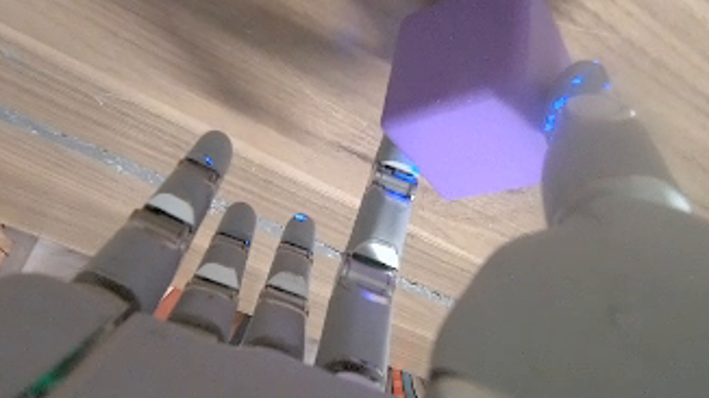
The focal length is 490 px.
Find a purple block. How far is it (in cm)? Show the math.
Location: (481, 59)
Endpoints: (440, 1), (513, 187)
Span in the image = sqrt((513 - 440)**2 + (187 - 1)**2) = 200 px
Actual span ~ 5.4 cm
Distance from the camera = focal length * actual span / span in the image = 490 * 5.4 / 200 = 13.2 cm
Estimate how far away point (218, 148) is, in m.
0.167
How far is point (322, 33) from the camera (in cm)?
17.7
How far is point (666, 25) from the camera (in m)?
0.143
